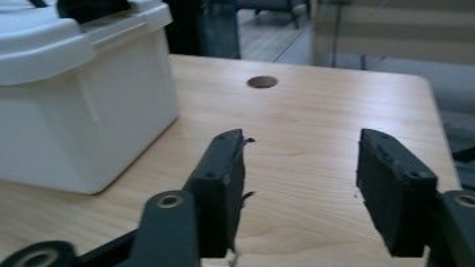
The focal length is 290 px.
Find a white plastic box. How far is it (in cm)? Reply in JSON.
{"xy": [87, 94], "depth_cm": 22.1}
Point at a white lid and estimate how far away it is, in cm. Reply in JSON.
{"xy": [48, 46], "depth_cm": 18.4}
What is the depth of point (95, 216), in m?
0.24
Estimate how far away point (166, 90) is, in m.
0.33
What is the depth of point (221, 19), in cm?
204.7
